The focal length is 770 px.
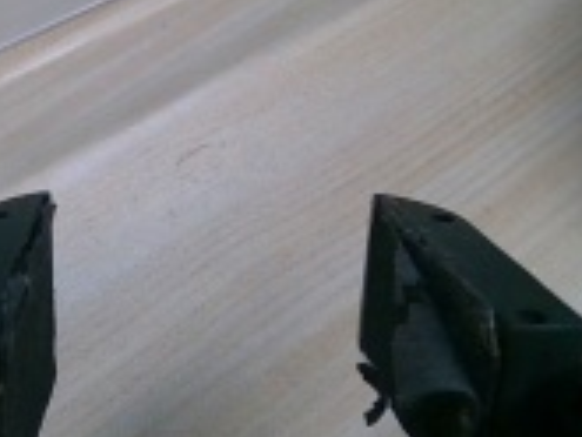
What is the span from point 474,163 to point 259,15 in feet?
0.20

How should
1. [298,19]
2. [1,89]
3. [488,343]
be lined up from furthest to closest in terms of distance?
[298,19] > [1,89] > [488,343]

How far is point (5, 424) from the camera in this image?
0.07 meters

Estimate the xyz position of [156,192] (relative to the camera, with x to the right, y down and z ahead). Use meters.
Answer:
(-0.028, -0.005, 0.155)

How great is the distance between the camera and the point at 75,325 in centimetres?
13.5

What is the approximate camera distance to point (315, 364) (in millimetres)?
143

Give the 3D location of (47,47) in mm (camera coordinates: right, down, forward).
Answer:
(-56, -39, 168)

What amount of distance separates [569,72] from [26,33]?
0.428ft

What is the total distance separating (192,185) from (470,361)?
88 millimetres

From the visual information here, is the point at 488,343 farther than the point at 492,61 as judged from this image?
No

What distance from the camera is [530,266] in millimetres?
166

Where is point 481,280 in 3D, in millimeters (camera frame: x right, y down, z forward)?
(19, 6, 84)

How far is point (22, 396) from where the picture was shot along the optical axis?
77mm

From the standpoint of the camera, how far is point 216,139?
166 mm

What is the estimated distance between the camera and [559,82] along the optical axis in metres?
0.20

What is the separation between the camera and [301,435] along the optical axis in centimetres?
13.5

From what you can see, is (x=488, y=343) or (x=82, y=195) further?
(x=82, y=195)

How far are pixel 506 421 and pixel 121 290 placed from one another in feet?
0.27

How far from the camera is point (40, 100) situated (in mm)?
161

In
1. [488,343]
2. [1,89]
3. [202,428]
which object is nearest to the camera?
[488,343]

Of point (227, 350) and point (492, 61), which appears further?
point (492, 61)

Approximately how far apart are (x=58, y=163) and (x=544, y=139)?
11.0cm
